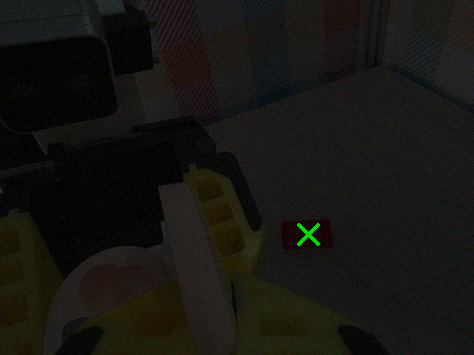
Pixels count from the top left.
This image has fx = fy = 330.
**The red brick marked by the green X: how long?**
About 65 mm

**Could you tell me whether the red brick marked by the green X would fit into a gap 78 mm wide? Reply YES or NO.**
YES

